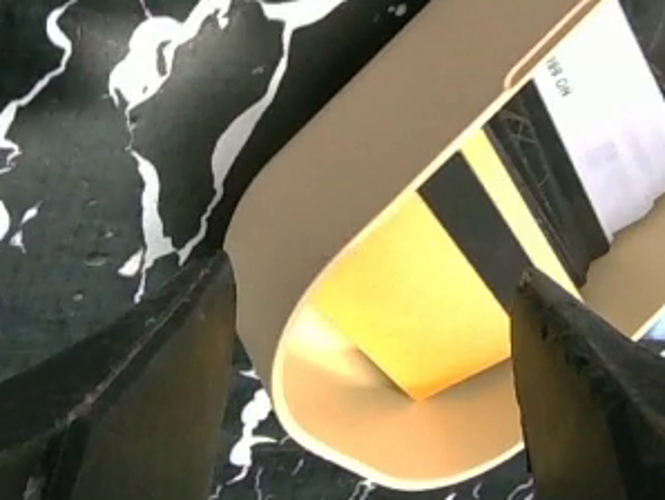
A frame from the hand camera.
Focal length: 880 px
[request] Looking at this photo, would you say the spot at pixel 126,414 is nearer to the camera than the spot at pixel 512,143? Return a boolean.
[reply] True
[request] Which one is more distant from the lens: the spot at pixel 420,242 or the spot at pixel 367,208?
[reply] That's the spot at pixel 420,242.
[request] Is distance camera to the spot at pixel 425,478 smaller than 0.4 m? Return a boolean.
[reply] True
[request] For this image, determine the depth of the spot at pixel 302,438. Give it in m.
[reply] Around 0.195 m.
